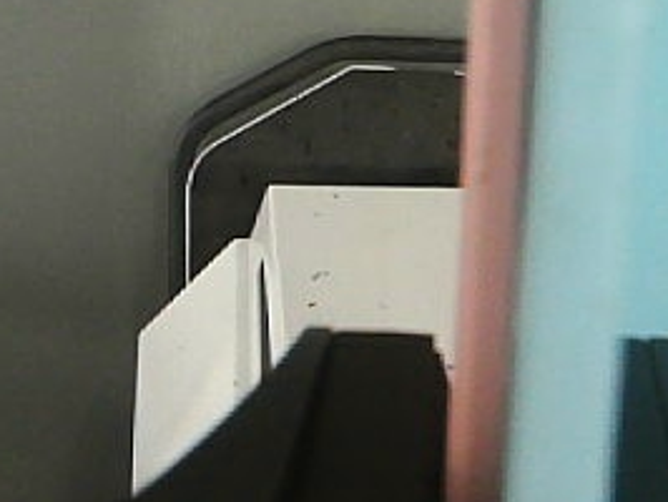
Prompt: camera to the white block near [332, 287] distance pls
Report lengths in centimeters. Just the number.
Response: 86.7

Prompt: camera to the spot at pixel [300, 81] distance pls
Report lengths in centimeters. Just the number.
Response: 91.2

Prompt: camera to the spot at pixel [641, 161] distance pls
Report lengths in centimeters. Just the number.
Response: 19.2

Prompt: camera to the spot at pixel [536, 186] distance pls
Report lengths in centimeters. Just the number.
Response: 8.7

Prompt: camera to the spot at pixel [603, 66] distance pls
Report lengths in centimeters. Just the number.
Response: 8.5

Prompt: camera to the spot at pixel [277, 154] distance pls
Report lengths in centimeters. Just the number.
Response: 97.0

